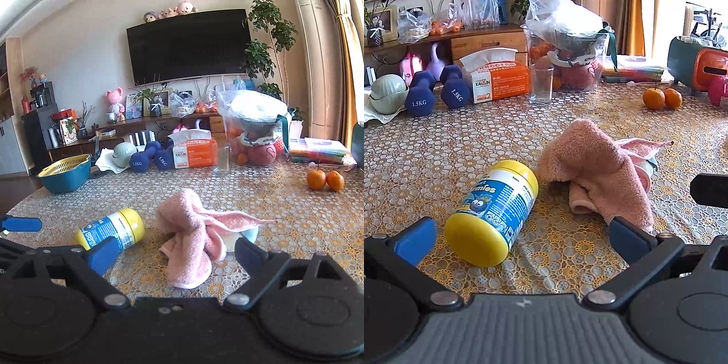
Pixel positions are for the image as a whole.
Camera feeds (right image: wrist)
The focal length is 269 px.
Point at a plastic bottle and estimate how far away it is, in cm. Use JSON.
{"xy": [494, 210], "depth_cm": 22.7}
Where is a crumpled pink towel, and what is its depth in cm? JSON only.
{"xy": [595, 173], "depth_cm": 29.4}
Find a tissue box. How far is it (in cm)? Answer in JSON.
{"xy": [501, 77], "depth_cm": 56.4}
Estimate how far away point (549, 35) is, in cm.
55.8
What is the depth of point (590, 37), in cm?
56.8
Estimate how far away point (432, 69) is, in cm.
163.0
